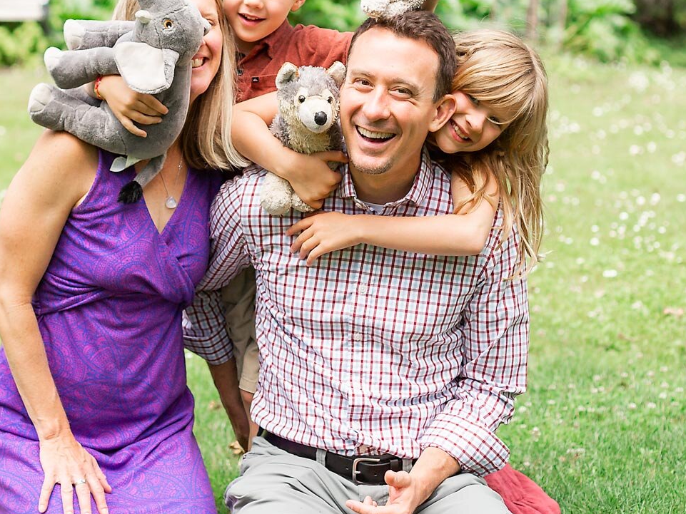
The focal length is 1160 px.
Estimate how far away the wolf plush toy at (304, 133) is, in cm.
296.7
